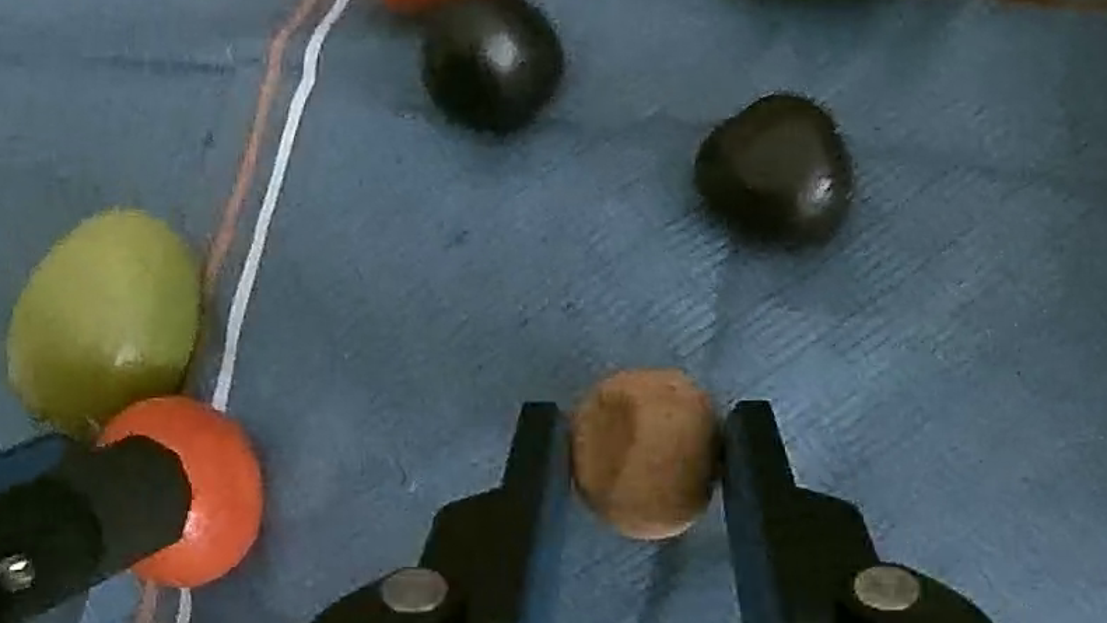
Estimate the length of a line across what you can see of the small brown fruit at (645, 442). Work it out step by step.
Actual size ≈ 2.5 cm
Edges: (645, 370), (645, 539)
Size in the image = 539 − 370 = 169 px
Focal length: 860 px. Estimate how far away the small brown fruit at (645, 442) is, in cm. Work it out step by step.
Depth = focal length × actual size / size in the image = 860 × 2.5 / 169 = 12.7 cm
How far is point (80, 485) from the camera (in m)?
0.100
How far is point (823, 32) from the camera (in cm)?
16.4
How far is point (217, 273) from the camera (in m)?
0.172
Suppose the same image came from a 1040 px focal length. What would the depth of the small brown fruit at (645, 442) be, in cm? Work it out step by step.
Depth = focal length × actual size / size in the image = 1040 × 2.5 / 169 = 15.4 cm
